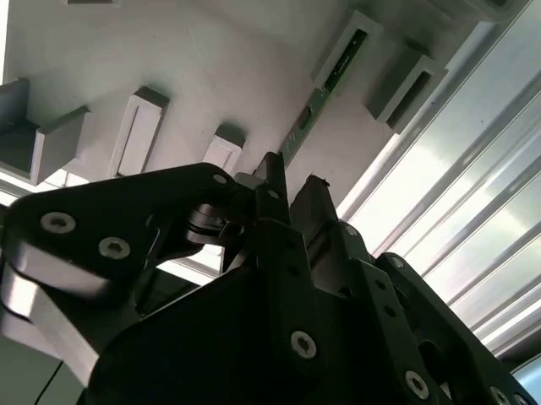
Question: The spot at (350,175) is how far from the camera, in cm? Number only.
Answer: 20.6

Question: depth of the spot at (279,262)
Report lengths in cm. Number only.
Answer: 8.4

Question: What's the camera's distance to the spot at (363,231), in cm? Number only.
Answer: 23.6

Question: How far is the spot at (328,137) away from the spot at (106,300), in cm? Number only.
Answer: 15.3

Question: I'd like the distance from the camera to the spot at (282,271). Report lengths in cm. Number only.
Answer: 8.2

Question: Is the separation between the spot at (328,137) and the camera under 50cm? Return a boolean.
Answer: true

